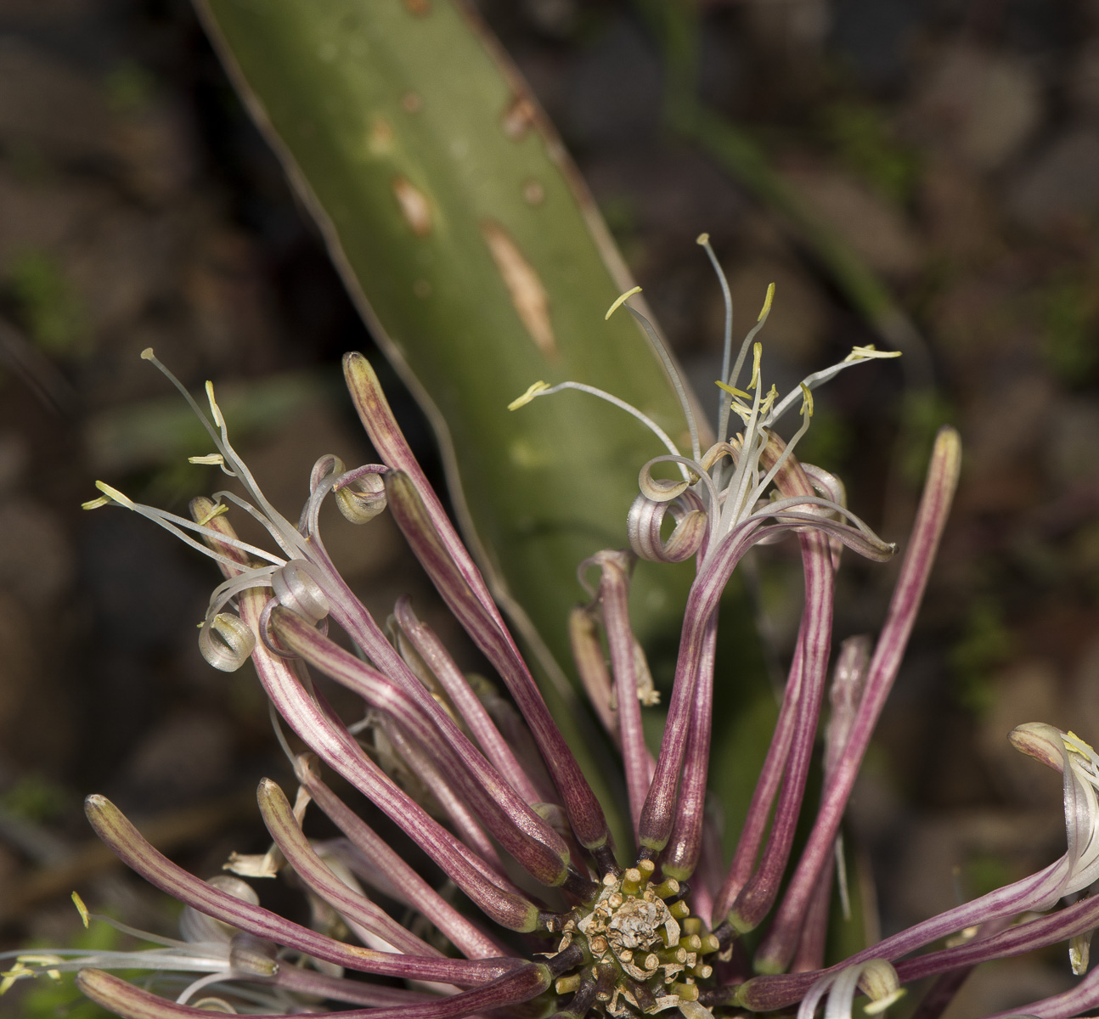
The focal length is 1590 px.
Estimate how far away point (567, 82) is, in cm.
29.6
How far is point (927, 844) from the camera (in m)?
0.268
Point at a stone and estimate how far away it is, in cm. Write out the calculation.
Location: (977, 105)
Edge pixels: (912, 104), (1042, 109)
Size in the image = √((1042 − 912)² + (109 − 104)²) = 130 px
Real size ≈ 2.5 cm
Depth = focal length × real size ÷ size in the image = 1590 × 2.5 ÷ 130 = 30.6 cm
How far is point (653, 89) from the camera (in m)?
0.295
